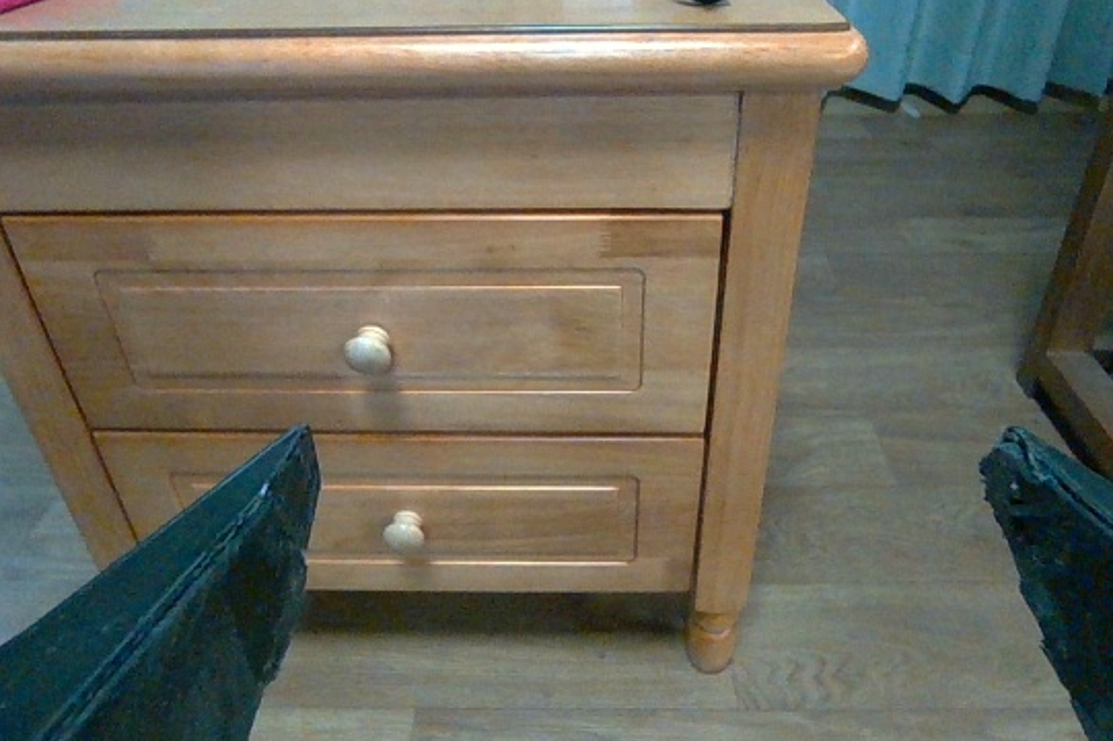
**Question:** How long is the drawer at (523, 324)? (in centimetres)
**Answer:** 36.5 cm.

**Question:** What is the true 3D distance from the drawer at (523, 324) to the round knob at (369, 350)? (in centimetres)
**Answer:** 8.2 cm.

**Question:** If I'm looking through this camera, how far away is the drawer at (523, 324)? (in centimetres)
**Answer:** 44.1 cm.

